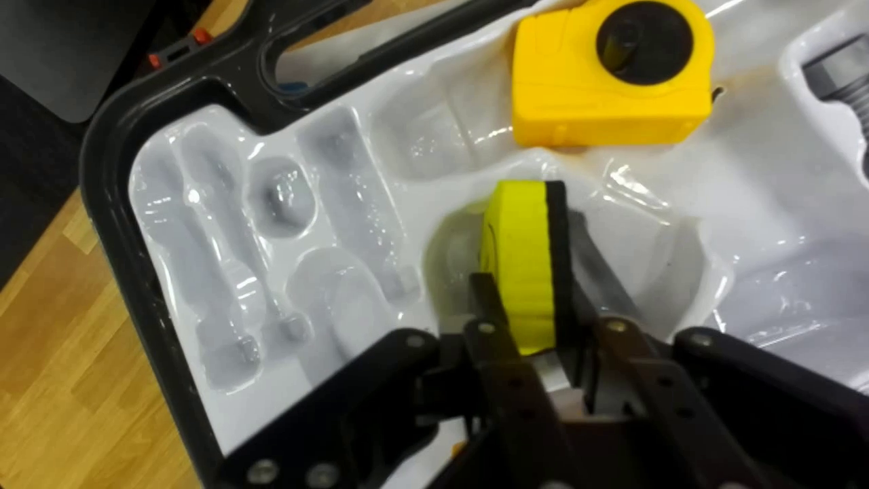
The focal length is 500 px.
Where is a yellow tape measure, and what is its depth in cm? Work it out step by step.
Location: (611, 87)
Opposite edges: (512, 74), (710, 72)
Size in pixels = √((710 - 512)² + (74 - 72)²) = 198 px
Actual size ≈ 6.1 cm
Depth = focal length · actual size / size in pixels = 500 · 6.1 / 198 = 15.4 cm
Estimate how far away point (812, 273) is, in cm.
17.4
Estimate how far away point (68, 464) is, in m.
0.379
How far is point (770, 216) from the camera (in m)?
0.175
